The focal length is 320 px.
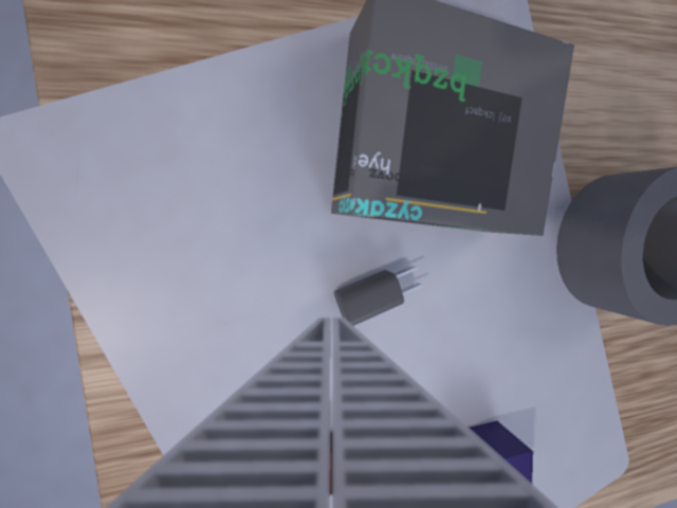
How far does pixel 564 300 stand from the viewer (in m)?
0.266

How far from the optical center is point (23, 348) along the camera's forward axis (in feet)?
2.838

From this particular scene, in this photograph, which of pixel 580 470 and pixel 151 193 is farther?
pixel 580 470

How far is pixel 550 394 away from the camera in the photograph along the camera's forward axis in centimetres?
27.4

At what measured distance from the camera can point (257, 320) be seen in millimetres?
206

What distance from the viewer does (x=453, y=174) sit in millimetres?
176

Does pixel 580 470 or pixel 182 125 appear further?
pixel 580 470

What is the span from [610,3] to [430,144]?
0.222 metres

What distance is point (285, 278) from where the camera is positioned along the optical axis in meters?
0.207

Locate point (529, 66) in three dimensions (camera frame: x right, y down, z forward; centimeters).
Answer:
(10.8, -10.6, 18.0)

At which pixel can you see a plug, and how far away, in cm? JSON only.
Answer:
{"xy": [372, 295], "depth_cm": 19.9}

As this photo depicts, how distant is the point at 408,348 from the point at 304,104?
0.183m

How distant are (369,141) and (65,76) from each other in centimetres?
16.4

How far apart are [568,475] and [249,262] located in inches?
13.51

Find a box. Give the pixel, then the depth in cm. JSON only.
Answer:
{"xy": [449, 119], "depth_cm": 17.2}

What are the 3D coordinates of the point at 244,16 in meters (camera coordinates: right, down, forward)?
(-0.054, -0.138, 0.185)

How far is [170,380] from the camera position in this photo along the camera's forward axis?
0.197 m

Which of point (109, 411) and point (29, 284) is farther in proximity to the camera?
point (29, 284)

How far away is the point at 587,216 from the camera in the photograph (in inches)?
9.34
